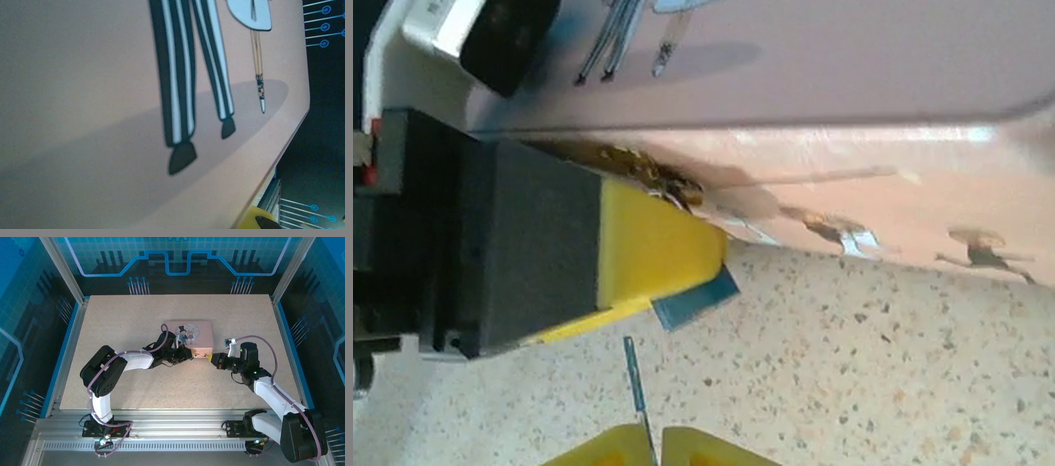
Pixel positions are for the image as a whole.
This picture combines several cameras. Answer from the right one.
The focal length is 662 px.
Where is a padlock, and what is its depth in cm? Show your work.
Location: (699, 292)
Opposite edges: (657, 319), (732, 280)
Apparent span = sqrt((732 - 657)^2 + (319 - 280)^2) = 85 px
Real span ≈ 2.4 cm
Distance = focal length * real span / apparent span = 662 * 2.4 / 85 = 18.7 cm
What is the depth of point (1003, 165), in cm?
11.3
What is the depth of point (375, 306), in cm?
17.3
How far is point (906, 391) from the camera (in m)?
0.21
